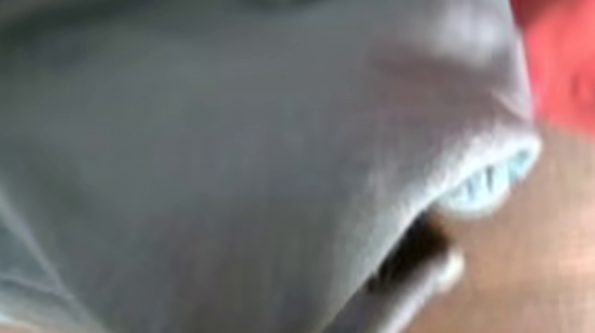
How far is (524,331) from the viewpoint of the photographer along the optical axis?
270 millimetres

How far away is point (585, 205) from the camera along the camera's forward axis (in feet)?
0.818

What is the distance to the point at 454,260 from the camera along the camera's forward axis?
0.260 meters

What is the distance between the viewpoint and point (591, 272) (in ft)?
0.848

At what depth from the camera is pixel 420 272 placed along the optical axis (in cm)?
25.7

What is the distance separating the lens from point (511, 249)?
0.258 metres

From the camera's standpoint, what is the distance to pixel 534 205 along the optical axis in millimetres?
251

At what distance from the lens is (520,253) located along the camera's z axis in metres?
0.258
